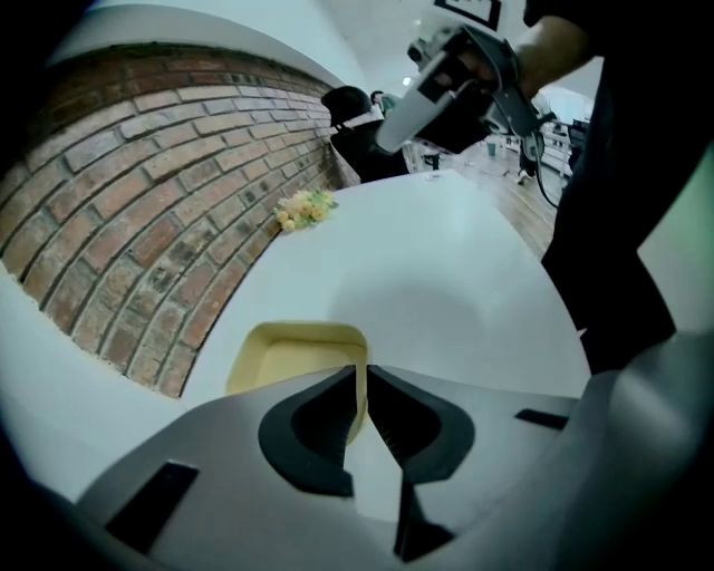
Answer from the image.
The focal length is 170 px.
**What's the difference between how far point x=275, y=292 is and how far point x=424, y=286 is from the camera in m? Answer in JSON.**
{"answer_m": 0.087}

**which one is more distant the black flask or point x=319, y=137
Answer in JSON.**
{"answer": null}

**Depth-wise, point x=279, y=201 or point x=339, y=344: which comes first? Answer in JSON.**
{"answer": "point x=339, y=344"}

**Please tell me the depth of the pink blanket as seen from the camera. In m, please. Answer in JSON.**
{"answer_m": null}

